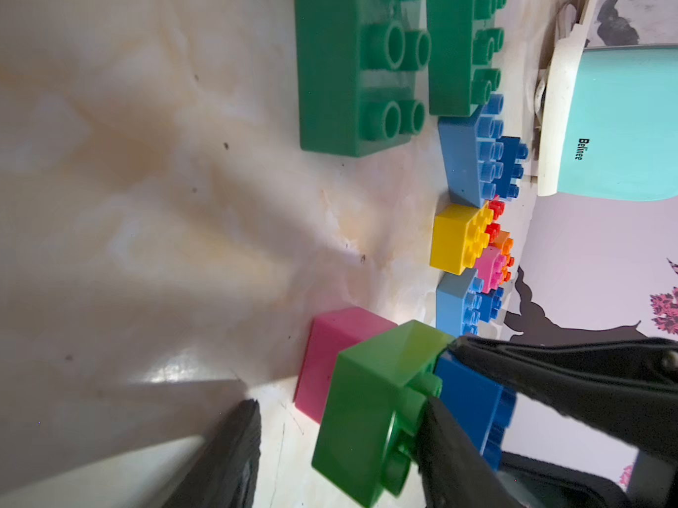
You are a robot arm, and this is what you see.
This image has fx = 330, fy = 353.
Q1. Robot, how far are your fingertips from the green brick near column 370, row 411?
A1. About 1.7 cm from the green brick near column 370, row 411.

